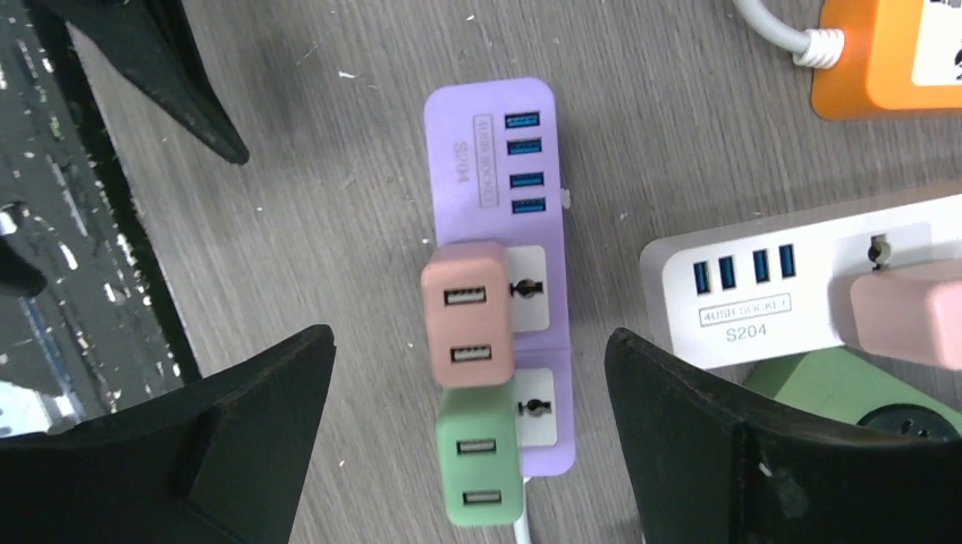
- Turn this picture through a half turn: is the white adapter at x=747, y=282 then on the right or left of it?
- left
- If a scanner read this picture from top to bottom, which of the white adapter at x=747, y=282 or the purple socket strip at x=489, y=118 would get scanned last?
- the white adapter
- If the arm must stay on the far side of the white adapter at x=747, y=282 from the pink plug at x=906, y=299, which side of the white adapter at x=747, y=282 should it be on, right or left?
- left
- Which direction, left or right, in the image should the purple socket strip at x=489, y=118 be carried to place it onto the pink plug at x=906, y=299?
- right
